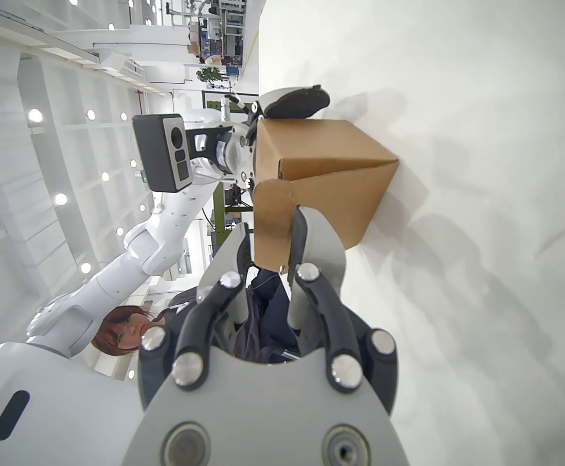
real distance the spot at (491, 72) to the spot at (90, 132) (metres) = 6.288
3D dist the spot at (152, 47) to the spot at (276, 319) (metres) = 6.054
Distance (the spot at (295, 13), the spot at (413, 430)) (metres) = 0.485
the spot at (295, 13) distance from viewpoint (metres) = 0.287
